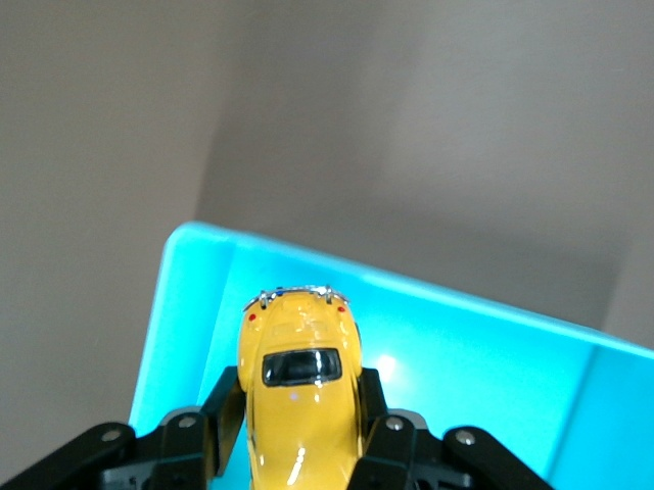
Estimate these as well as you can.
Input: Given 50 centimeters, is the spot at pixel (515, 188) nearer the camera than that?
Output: Yep.
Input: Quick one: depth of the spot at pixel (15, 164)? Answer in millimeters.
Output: Around 307 millimeters.
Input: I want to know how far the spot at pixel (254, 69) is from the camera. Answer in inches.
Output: Around 12 inches.
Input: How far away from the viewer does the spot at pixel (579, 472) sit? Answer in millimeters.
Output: Around 291 millimeters.
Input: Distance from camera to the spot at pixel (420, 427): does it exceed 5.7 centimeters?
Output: Yep.
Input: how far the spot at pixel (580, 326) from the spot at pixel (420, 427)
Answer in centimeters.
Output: Around 25 centimeters.
